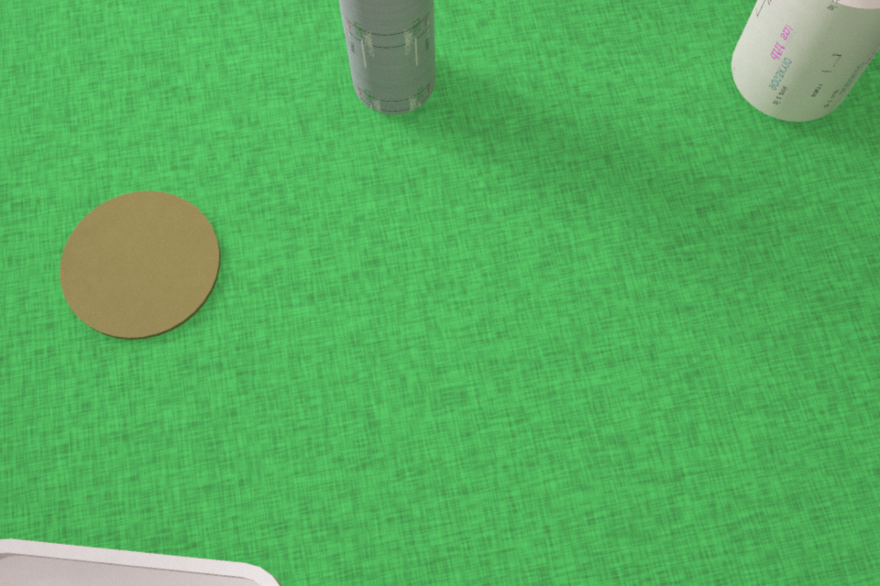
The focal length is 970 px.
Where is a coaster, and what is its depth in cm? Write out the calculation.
Position in the image: (139, 265)
Opposite edges: (83, 322), (197, 208)
Span in pixels = √((197 − 83)² + (322 − 208)²) = 161 px
Physical span ≈ 9.4 cm
Distance from the camera = focal length × physical span ÷ span in pixels = 970 × 9.4 ÷ 161 = 56.6 cm
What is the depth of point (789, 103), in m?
0.589
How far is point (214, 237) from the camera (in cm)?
58.4
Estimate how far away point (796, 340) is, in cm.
56.2
